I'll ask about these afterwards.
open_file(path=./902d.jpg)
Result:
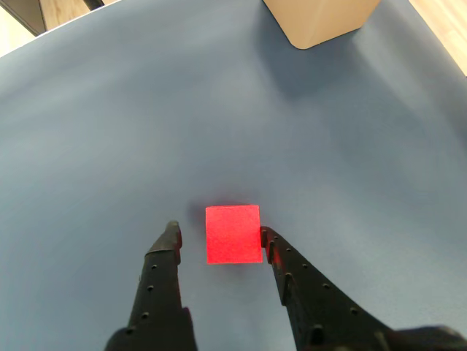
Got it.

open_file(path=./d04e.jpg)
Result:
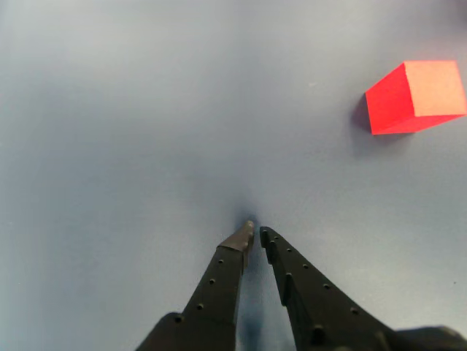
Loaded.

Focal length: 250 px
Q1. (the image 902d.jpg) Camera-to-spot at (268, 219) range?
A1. The depth is 19.0 cm.

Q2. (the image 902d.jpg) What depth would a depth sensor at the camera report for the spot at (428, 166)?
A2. About 19.0 cm from the camera.

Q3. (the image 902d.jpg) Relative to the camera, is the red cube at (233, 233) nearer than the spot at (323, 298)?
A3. Nope

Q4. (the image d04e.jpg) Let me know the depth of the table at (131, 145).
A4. Close to 16.1 cm.

